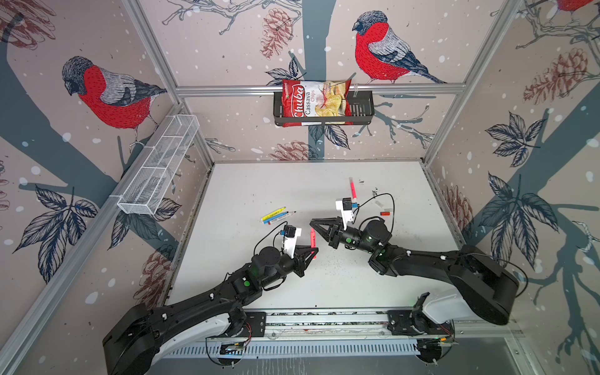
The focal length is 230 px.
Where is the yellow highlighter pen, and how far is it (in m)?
(276, 212), 1.022 m
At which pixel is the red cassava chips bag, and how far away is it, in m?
(301, 98), 0.891 m
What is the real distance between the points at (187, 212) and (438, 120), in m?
1.276
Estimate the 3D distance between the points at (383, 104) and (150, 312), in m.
1.065
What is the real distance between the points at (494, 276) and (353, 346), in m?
0.475
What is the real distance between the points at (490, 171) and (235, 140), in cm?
111.1
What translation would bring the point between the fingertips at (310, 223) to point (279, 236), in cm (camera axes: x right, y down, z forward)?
-9.1, 2.5, -5.7
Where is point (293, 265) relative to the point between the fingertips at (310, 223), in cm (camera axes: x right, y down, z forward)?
-5.0, 11.1, -5.3
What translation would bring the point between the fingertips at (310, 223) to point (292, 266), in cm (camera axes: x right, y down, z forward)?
-5.4, 11.4, -5.5
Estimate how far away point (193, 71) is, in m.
0.904
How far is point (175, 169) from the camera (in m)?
0.788
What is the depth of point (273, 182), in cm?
113.8
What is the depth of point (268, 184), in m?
1.139
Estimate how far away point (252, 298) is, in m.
0.589
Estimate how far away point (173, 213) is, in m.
0.962
